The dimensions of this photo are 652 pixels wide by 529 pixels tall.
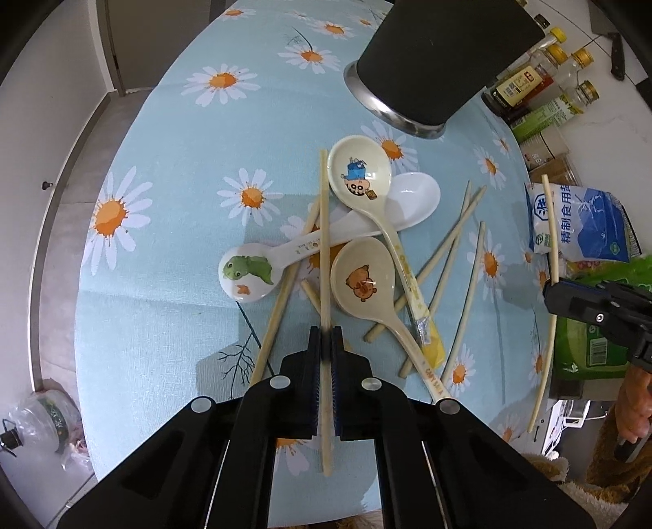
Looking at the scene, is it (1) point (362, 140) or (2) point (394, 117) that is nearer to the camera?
(1) point (362, 140)

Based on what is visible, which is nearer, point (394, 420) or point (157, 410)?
point (394, 420)

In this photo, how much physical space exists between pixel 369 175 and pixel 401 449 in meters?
0.143

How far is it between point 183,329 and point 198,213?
0.063 metres

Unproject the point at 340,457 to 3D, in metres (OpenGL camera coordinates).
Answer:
(0.007, -0.111, -0.121)

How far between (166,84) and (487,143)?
0.364 m

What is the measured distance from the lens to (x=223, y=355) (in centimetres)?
11.5

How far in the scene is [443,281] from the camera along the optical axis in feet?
0.547

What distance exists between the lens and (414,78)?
145 mm

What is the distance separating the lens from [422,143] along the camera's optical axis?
19.6 cm

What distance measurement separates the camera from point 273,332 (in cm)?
12.4

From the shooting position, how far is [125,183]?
0.110 m

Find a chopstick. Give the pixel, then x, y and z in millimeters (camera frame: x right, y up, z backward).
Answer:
(324, 228), at (-2, 24, -136)

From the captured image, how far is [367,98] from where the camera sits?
180mm

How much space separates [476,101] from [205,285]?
0.445 metres

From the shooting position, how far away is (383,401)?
0.231 feet

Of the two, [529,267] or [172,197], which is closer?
[172,197]

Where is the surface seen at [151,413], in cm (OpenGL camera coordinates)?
(-9.4, -7.5, -9.4)
